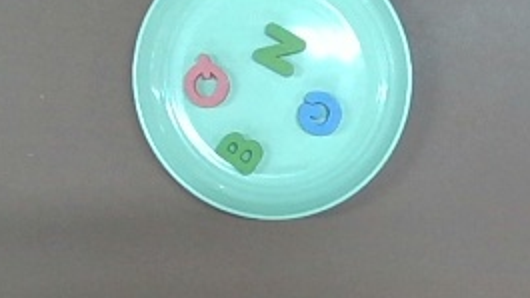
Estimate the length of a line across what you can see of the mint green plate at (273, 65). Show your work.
Physical size ≈ 19.8 cm
Edges: (133, 78), (411, 78)
Apparent size = 411 - 133 = 278 px
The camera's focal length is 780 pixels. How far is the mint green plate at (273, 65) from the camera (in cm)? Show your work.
Distance = focal length × physical size / apparent size = 780 × 19.8 / 278 = 55.6 cm
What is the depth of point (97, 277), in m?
0.603
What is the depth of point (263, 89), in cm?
57.1
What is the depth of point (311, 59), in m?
0.566
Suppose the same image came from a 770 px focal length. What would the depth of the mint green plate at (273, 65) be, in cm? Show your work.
Distance = focal length × physical size / apparent size = 770 × 19.8 / 278 = 54.8 cm
